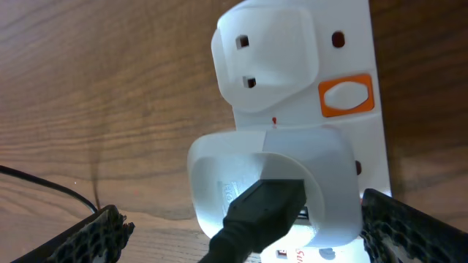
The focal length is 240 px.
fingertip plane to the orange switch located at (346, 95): 2.4 cm
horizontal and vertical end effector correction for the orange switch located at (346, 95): 4.8 cm right and 4.3 cm up
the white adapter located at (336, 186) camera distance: 7.6 cm
